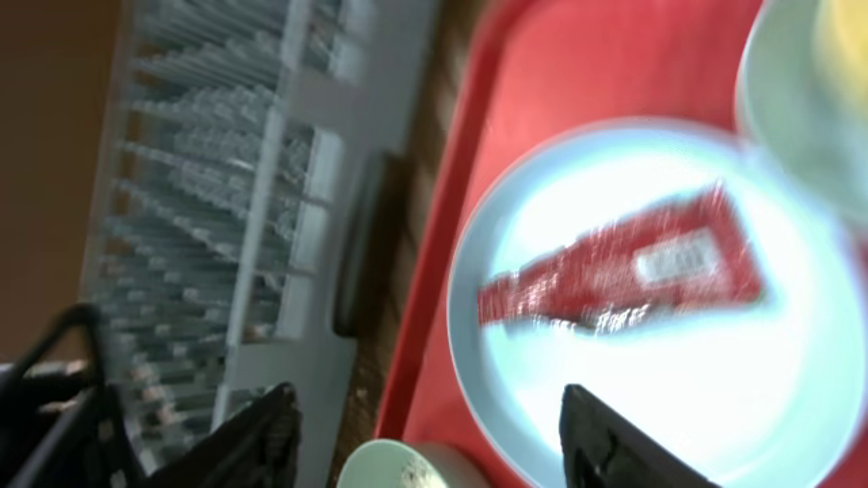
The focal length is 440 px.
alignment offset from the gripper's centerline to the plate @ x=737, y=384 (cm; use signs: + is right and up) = (13, -6)
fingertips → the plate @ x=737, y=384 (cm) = 16
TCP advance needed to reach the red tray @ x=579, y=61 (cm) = 20
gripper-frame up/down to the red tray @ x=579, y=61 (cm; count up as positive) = 6
